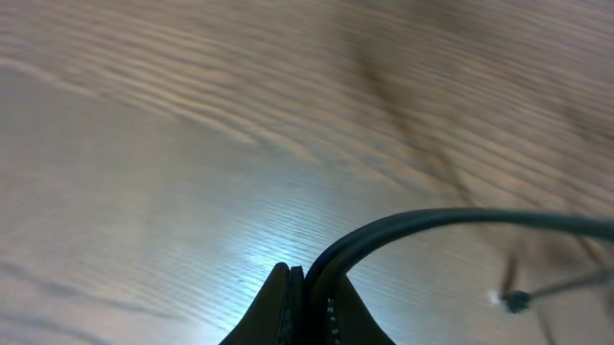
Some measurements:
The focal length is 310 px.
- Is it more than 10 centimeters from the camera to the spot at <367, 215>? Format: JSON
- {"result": true}
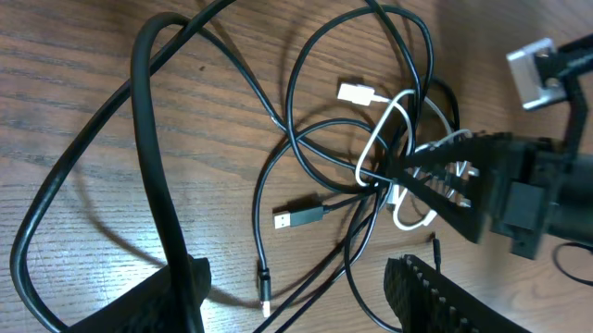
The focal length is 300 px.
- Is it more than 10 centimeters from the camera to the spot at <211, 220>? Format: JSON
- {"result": true}
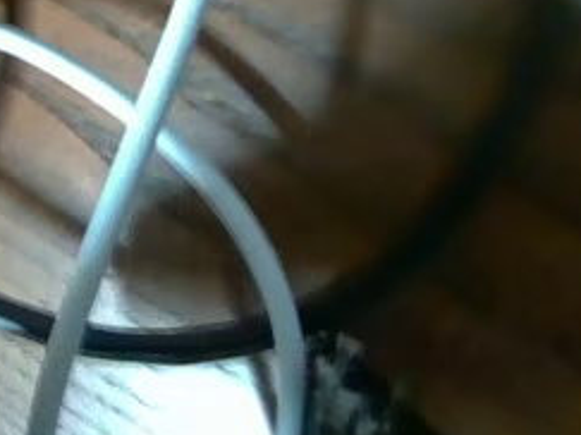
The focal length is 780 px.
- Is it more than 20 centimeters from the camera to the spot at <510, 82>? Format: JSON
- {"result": false}
